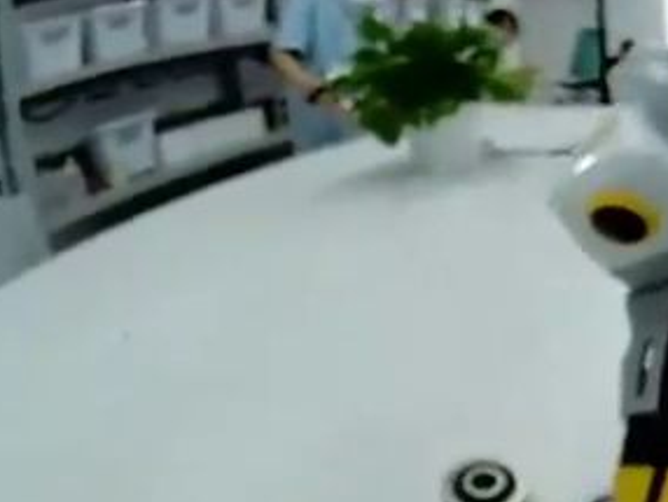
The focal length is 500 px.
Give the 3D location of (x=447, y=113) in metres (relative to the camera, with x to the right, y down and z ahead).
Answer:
(0.186, -0.242, 0.825)

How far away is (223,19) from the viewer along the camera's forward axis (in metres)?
2.206

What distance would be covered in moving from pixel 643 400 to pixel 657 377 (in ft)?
0.037

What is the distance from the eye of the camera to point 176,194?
274.4 centimetres

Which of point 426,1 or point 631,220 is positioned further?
point 426,1

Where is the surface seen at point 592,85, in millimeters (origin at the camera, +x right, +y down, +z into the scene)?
(1049, -744, 1836)

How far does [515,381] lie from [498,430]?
0.161ft

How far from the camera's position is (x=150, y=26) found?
2048mm

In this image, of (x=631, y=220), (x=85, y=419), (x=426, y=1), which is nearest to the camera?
(x=631, y=220)

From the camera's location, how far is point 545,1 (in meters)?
4.260

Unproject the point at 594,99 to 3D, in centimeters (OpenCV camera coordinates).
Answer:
(110.3, -70.8, 191.1)

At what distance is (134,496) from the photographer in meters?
0.276

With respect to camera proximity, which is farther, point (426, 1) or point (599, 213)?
point (426, 1)

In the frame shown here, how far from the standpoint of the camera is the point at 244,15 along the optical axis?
7.469ft

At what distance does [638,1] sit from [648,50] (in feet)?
16.953

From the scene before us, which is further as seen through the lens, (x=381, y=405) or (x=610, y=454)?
(x=381, y=405)

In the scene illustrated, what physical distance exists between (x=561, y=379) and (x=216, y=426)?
0.241m

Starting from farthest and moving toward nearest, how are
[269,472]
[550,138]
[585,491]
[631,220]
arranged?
[550,138] > [269,472] > [585,491] > [631,220]

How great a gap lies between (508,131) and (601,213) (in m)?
1.164

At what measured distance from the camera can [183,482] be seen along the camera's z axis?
0.921ft

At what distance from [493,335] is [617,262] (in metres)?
0.194

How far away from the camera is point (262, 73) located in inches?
120.49

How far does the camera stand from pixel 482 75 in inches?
31.36
